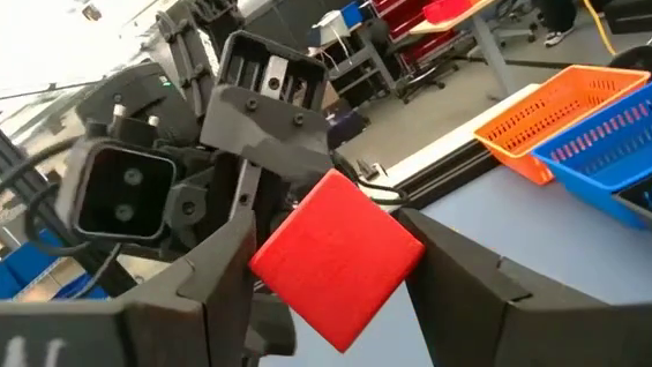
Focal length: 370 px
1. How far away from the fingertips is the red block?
~2.5 centimeters.
